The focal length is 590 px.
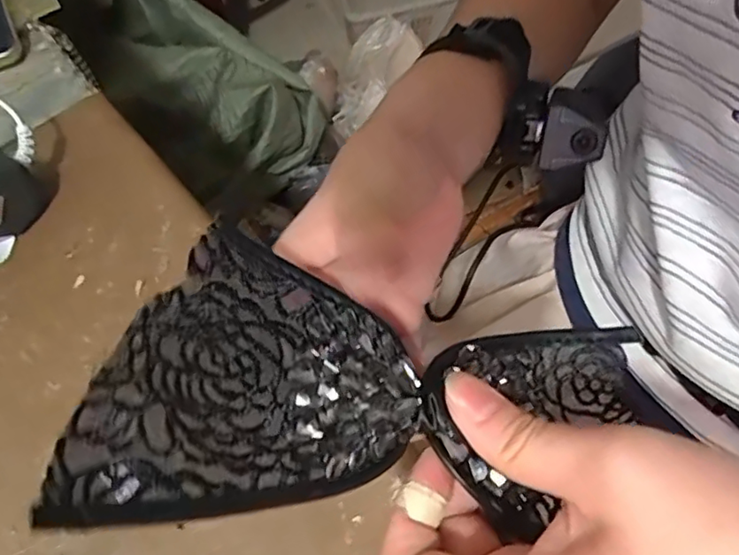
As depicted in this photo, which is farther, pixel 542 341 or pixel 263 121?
pixel 263 121

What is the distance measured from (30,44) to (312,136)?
69.9 cm

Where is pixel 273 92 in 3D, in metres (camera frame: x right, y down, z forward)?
(-0.155, -0.299, 0.954)

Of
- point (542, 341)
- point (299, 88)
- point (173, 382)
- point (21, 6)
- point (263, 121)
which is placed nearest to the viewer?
point (173, 382)

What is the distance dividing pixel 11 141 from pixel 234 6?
128.2 cm

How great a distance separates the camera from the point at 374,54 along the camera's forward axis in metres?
1.301

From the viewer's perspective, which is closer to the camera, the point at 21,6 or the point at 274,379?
the point at 274,379

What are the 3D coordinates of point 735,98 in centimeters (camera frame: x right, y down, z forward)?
(15.3, -7.5, 25.1)

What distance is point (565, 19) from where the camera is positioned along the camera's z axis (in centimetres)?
36.9

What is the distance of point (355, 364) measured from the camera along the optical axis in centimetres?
18.9

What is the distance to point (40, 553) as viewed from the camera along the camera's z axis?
0.875ft

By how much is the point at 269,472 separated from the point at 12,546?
0.183m

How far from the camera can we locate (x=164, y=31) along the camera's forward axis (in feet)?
3.361

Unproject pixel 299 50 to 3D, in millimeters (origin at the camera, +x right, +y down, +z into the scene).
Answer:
(-180, -581, 1516)

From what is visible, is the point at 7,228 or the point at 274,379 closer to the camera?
the point at 274,379

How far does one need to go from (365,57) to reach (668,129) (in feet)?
3.476

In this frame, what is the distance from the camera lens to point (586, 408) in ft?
0.731

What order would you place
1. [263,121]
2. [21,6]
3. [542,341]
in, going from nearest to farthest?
[542,341], [21,6], [263,121]

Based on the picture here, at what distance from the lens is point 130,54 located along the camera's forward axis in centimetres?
100.2

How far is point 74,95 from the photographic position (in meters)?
0.415

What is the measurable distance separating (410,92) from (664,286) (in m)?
0.176

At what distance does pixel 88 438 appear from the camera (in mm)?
144

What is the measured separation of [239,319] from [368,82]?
112.6 cm
